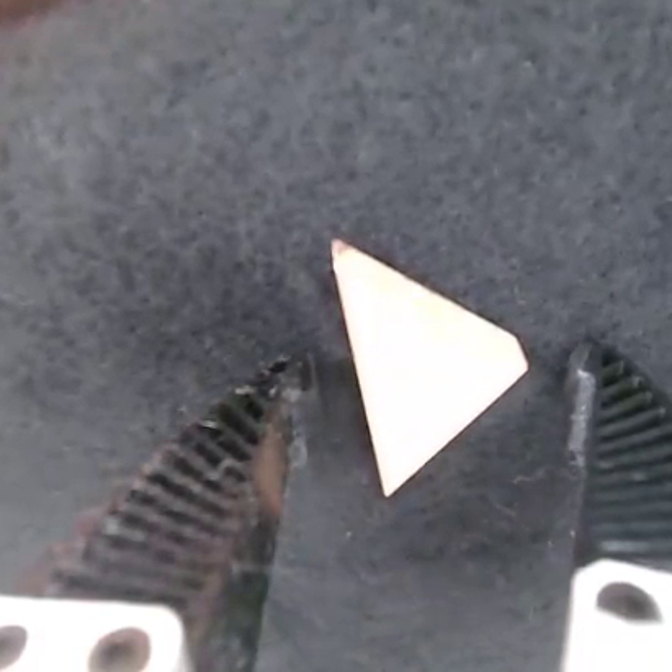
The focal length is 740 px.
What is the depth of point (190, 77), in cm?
9.7
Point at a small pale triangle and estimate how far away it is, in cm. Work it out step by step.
Pixel: (425, 360)
Edges: (356, 369), (511, 334)
Span in the image = √((511 - 356)² + (369 - 334)²) = 159 px
Physical span ≈ 2.5 cm
Depth = focal length × physical span / span in the image = 740 × 2.5 / 159 = 11.6 cm
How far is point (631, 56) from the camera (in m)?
0.095
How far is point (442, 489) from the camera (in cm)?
13.1
